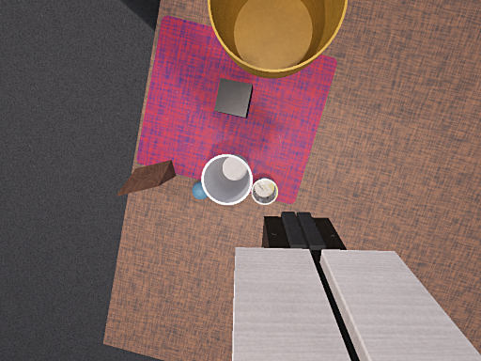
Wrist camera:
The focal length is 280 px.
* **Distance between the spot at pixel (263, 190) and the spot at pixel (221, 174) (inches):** 3.2 in
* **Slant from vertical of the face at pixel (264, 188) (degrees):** 90°
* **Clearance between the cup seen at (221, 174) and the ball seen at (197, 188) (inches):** 1.1 in
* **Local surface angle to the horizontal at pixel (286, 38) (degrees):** 0°
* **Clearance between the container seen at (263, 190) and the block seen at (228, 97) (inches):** 4.0 in
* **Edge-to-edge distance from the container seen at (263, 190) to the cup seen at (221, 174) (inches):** 0.5 in
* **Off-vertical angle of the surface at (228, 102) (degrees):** 90°
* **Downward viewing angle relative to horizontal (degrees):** 78°
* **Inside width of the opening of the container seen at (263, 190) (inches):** 1.5 in
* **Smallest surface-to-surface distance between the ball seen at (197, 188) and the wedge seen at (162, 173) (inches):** 1.5 in
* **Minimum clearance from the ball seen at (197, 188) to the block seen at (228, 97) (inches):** 4.8 in
